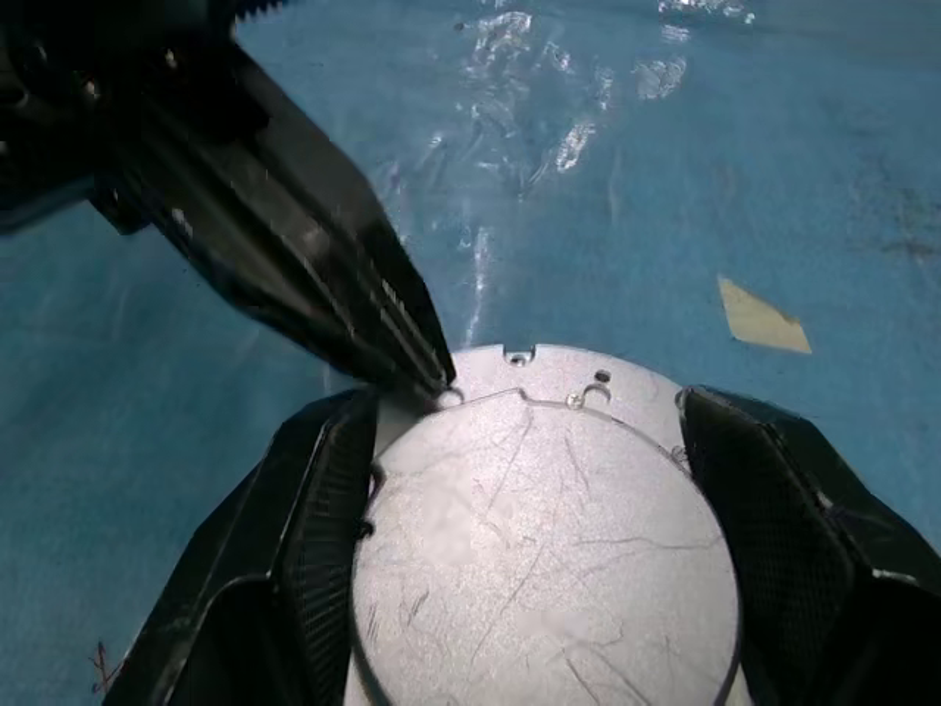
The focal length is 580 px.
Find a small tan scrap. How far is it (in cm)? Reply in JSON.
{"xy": [765, 321], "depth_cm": 15.7}
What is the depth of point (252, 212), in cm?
8.9
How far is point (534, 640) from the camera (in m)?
0.071
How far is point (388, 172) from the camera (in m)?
0.186
